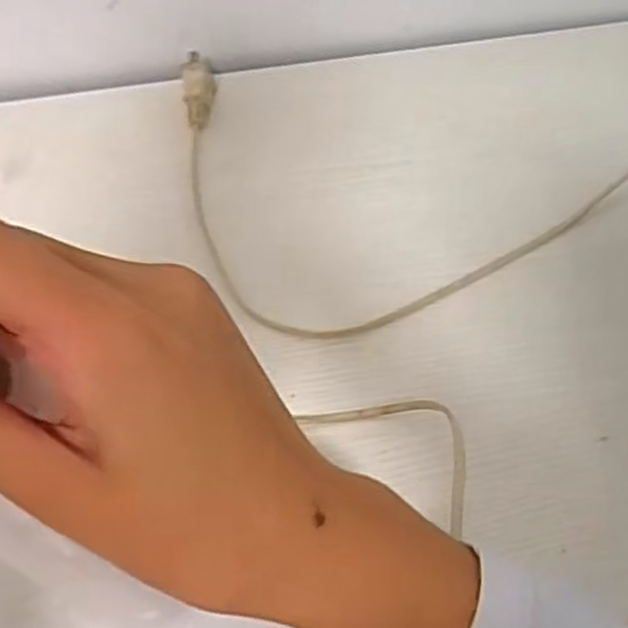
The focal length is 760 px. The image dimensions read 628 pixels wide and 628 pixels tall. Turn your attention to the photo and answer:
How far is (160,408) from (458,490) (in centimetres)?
18.7

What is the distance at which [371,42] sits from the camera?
1.936 feet

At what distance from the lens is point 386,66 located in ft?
1.935

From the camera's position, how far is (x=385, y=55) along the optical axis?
599 mm

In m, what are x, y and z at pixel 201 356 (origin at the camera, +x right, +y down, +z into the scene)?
(-0.024, 0.010, 0.182)

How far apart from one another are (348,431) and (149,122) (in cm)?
27.9

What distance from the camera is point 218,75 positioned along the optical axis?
1.954 ft

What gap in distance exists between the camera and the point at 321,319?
0.462 meters

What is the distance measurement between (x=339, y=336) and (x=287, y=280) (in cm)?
5.2

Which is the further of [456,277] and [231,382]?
[456,277]

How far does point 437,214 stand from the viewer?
1.617ft

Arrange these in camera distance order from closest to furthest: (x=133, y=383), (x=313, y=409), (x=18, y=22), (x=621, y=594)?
(x=133, y=383) < (x=621, y=594) < (x=313, y=409) < (x=18, y=22)

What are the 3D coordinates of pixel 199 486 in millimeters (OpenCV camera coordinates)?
(-25, 40, 180)

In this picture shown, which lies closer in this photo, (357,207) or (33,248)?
(33,248)

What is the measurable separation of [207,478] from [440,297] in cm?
29.6

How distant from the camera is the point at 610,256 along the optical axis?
452mm

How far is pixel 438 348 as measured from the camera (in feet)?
1.419

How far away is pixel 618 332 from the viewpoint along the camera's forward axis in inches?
16.71

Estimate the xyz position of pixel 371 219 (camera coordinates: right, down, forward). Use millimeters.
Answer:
(39, -60, 500)

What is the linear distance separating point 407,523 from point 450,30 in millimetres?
461

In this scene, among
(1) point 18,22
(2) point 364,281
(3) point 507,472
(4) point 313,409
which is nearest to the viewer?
(3) point 507,472

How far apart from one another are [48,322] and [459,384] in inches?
10.84

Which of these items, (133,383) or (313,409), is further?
(313,409)
